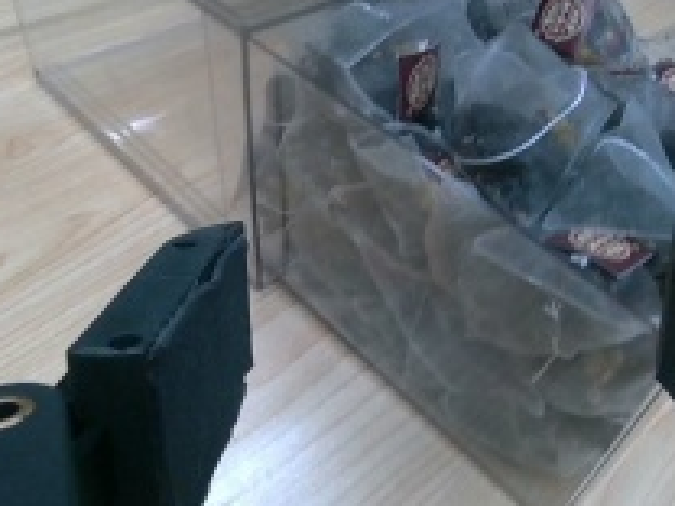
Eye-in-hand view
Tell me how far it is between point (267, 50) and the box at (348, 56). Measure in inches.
0.9 inches
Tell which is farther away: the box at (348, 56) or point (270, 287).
Point (270, 287)
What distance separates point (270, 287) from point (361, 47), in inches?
4.4 inches
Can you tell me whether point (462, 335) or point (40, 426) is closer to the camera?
Point (40, 426)
